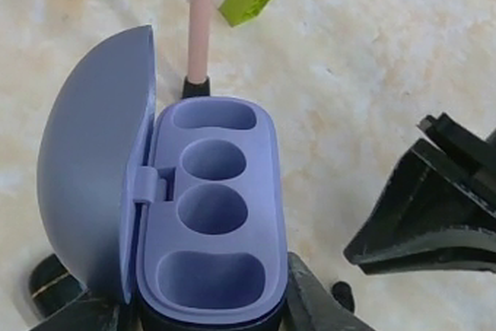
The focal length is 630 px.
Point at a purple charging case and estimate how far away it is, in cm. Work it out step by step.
Location: (158, 188)
Endpoints: (50, 114), (285, 286)
Size in the image = √((285 - 50)² + (286 - 114)²) = 291 px
Real size ≈ 5.1 cm
Depth = focal length · real size / size in the image = 630 · 5.1 / 291 = 11.0 cm
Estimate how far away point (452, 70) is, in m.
0.608
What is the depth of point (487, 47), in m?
0.651
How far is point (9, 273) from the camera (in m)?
0.346
